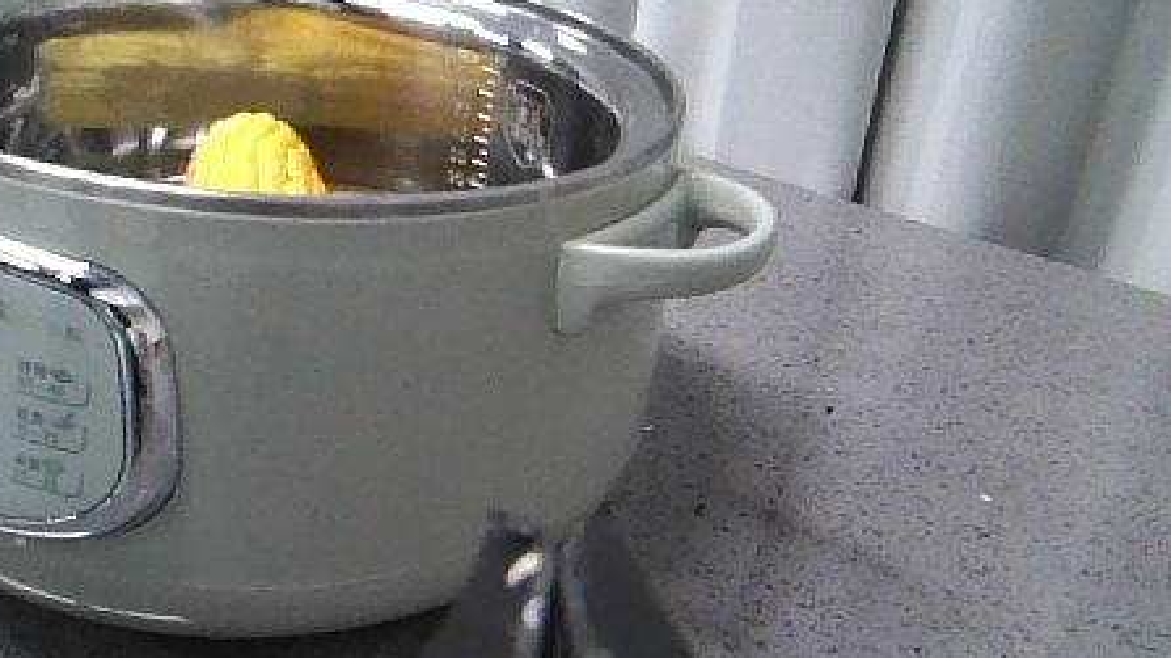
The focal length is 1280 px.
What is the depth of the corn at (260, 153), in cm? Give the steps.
Actual size: about 3.9 cm
Edge pixels: (195, 153), (310, 153)
Size in pixels = 310 - 195 = 115 px
Depth = focal length * actual size / size in pixels = 1280 * 3.9 / 115 = 43.4 cm
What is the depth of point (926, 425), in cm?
49.8
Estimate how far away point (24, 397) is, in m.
0.28
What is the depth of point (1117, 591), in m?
0.42
